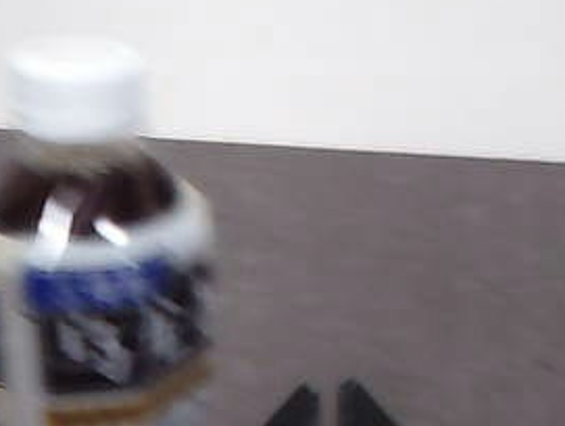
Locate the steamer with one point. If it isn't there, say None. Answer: None
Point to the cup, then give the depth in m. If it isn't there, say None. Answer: None
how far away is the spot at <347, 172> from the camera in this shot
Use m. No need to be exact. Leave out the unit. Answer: 0.70
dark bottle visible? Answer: Yes
